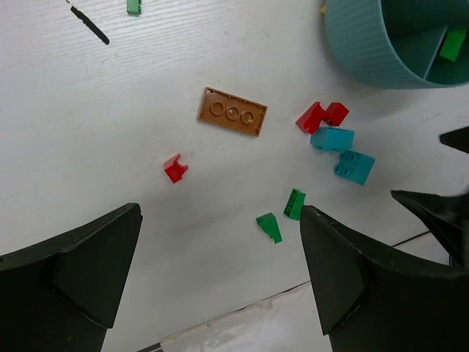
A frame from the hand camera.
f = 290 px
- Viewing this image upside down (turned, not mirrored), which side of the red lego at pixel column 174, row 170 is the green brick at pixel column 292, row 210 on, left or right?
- left
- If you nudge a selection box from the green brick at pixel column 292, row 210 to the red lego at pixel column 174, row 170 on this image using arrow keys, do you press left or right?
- left
